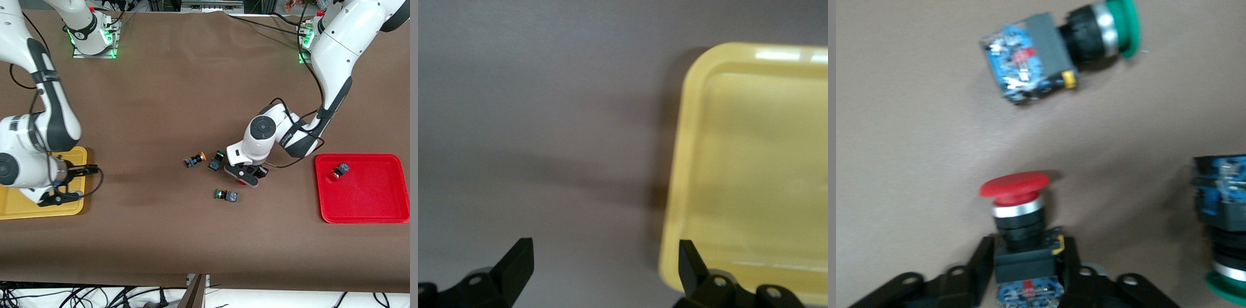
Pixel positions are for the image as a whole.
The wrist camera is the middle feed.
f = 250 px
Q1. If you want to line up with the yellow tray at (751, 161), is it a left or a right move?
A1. right

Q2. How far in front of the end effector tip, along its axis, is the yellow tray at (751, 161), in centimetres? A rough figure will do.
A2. approximately 10 cm

